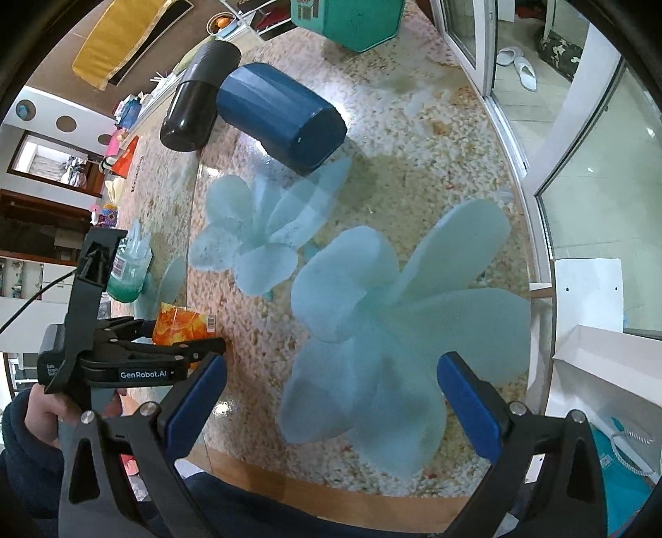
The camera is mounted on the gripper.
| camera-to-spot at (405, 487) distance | 6in |
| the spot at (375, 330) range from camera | 7in |
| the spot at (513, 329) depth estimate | 5in |
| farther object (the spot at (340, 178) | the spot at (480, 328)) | The spot at (340, 178) |
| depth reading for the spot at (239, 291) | 9in |
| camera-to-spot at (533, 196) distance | 24in |
